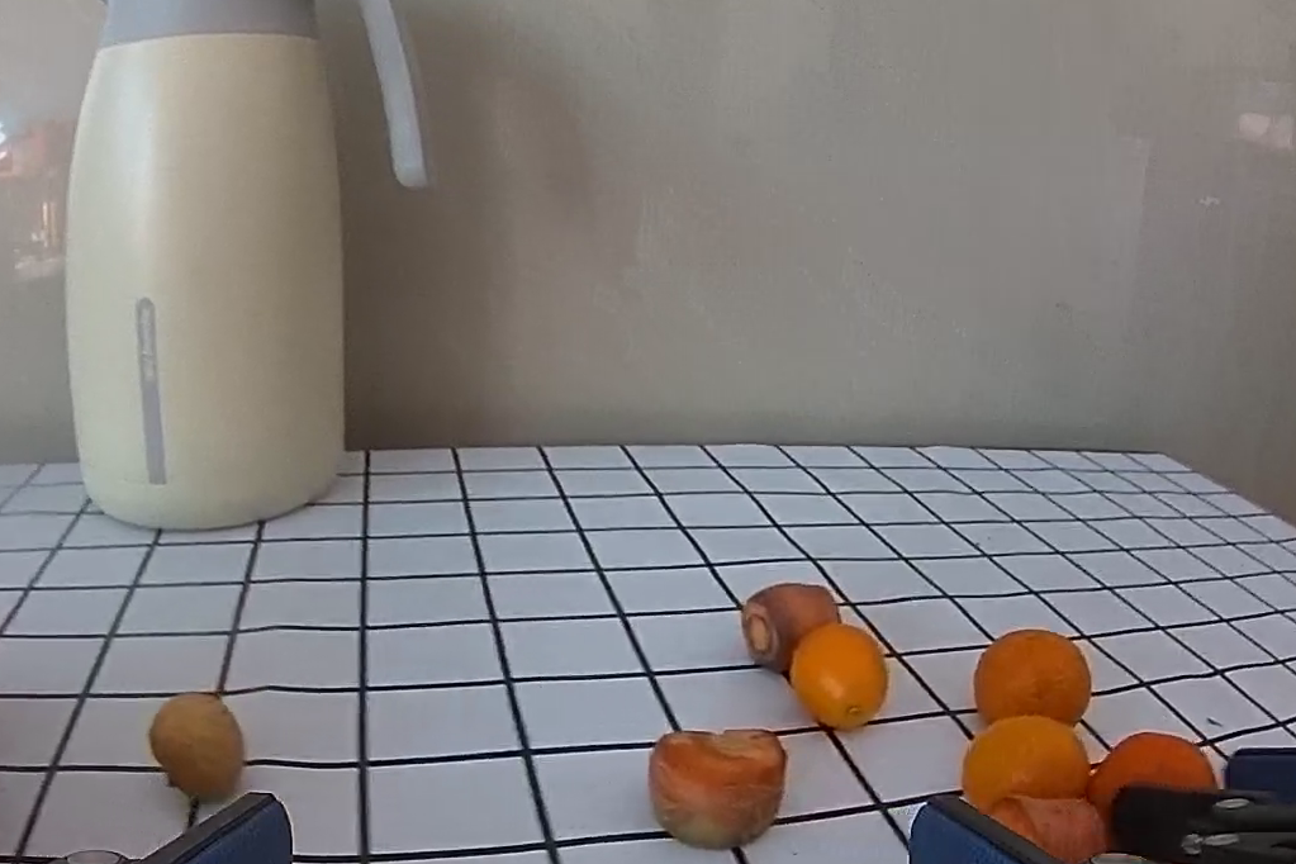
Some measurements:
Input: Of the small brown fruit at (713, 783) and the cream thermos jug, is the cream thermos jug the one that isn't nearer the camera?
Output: Yes
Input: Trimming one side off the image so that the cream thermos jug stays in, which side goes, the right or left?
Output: Right
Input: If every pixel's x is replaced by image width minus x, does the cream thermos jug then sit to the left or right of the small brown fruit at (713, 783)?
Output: Right
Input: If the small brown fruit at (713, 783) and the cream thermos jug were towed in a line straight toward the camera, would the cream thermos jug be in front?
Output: No
